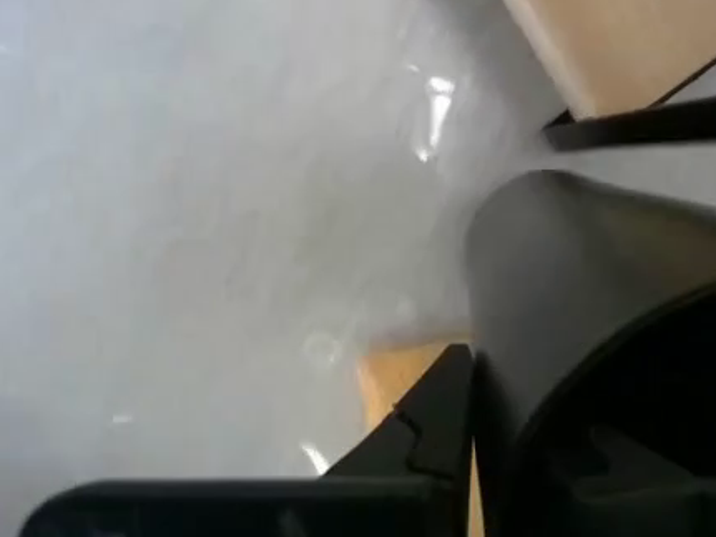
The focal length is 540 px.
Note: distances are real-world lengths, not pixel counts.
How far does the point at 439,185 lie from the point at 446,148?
0.049 feet

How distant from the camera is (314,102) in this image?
8.42 inches

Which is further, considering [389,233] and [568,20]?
[389,233]

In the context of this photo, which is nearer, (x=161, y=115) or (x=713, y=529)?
(x=713, y=529)

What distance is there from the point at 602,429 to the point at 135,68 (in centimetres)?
20.5

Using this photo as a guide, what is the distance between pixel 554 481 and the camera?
2.27 inches

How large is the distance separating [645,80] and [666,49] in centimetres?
1.4

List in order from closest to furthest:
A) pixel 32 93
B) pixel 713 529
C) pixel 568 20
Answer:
pixel 713 529 < pixel 568 20 < pixel 32 93

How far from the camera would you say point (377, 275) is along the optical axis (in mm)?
224

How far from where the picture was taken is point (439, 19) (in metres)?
0.21

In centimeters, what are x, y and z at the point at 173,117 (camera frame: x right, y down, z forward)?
(-6.8, -5.7, 21.3)

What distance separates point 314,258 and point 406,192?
0.151 feet

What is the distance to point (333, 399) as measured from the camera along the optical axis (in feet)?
0.76

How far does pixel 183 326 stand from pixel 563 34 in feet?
0.59

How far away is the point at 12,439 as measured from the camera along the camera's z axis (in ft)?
0.74

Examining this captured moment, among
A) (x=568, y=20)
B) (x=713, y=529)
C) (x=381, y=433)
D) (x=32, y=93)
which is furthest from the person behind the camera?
(x=32, y=93)

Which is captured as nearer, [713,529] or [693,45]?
[713,529]

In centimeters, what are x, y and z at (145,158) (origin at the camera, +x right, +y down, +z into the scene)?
(-7.9, -4.1, 21.4)

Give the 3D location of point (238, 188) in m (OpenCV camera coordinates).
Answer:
(-0.046, -0.031, 0.217)

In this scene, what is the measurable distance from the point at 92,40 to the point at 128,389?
0.13 meters

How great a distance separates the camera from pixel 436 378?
0.286ft

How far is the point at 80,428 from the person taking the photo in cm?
22.8

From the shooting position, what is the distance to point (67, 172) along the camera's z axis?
0.21m
